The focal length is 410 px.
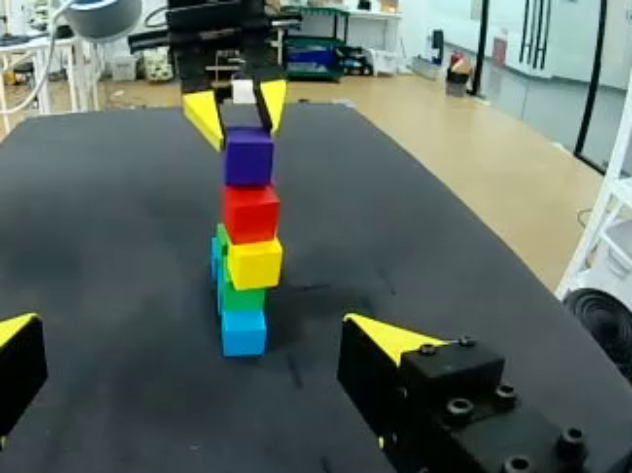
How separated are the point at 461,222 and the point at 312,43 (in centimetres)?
394.7

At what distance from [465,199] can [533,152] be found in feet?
4.407

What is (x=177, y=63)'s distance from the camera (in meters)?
0.265

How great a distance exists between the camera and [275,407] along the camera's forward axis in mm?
265

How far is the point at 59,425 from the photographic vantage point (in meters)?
0.213

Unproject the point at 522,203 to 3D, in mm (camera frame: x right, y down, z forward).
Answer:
(1274, -149, 2284)

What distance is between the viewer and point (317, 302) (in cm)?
35.9

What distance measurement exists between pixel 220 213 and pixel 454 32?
16.230ft

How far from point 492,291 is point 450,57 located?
489.7 cm

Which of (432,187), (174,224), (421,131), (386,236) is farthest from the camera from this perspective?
(421,131)

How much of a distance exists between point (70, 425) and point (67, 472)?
0.036 m

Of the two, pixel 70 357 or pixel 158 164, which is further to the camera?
pixel 158 164

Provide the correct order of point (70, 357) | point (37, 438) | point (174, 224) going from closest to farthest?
point (37, 438) < point (70, 357) < point (174, 224)

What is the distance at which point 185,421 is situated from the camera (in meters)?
0.244

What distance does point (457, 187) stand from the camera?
7.695 feet

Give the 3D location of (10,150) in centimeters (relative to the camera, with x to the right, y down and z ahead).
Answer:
(-48.2, -12.7, 51.4)

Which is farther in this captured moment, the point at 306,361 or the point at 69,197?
the point at 69,197

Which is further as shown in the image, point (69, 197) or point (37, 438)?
point (69, 197)

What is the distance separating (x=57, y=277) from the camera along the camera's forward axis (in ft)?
1.062

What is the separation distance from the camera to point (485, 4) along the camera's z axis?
3.780m

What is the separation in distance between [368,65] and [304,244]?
14.708 feet

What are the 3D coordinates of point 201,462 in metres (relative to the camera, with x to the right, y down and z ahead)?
(-0.061, 0.143, 0.221)

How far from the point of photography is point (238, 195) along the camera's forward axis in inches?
10.14
